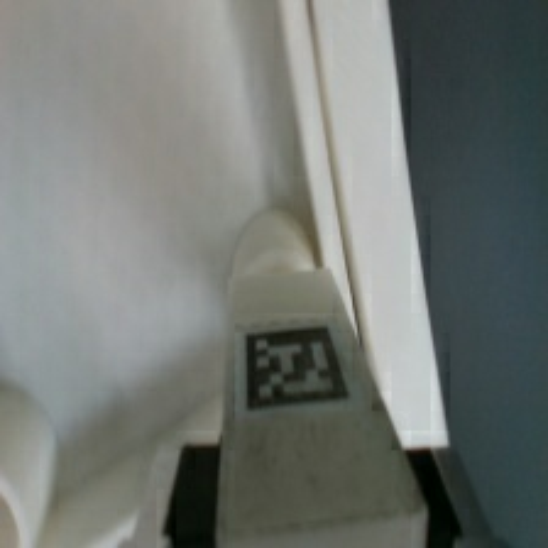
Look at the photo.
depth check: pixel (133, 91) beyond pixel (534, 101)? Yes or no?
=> No.
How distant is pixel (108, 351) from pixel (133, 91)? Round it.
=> 5 centimeters.
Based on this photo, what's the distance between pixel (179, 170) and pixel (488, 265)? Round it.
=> 12 centimeters.
